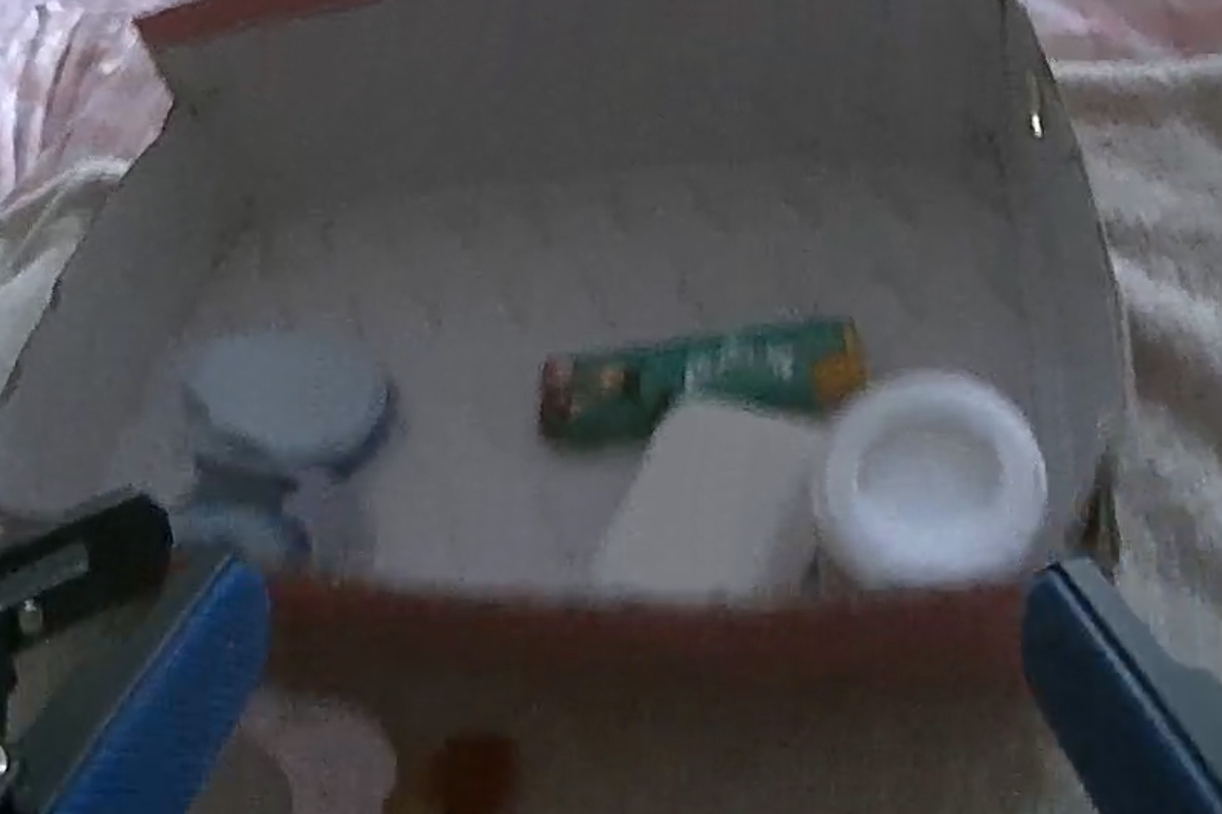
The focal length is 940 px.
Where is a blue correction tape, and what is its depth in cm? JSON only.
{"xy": [287, 400], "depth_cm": 24.7}
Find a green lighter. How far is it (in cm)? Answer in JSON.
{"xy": [701, 377], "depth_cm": 21.9}
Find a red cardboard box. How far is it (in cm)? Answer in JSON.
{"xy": [647, 638], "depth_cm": 16.0}
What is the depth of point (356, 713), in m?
0.19
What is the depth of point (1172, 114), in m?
0.26
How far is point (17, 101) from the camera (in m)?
0.54
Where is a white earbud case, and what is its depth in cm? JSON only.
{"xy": [709, 515], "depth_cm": 18.7}
